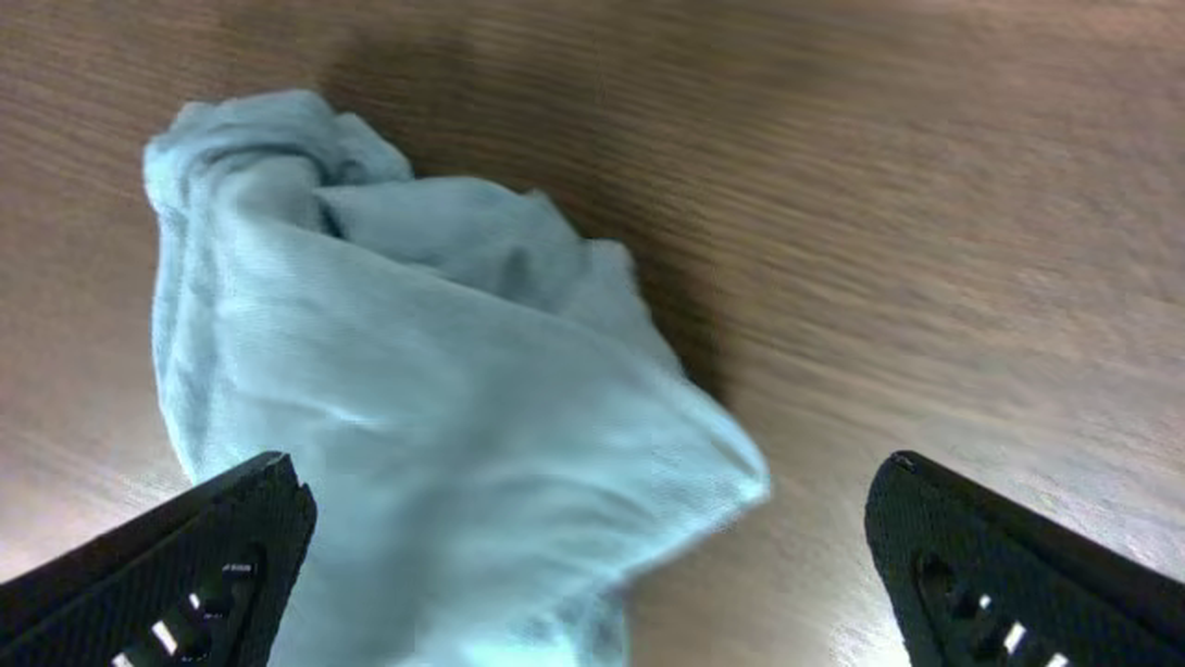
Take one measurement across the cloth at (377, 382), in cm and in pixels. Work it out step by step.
Actual size ~ 15.5 cm
Endpoints: (159, 393), (679, 367)
Size in pixels = sqrt((679 - 159)**2 + (393 - 367)**2) = 521 px
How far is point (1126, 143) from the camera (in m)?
0.136
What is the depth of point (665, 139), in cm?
17.0
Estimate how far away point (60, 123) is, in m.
0.256
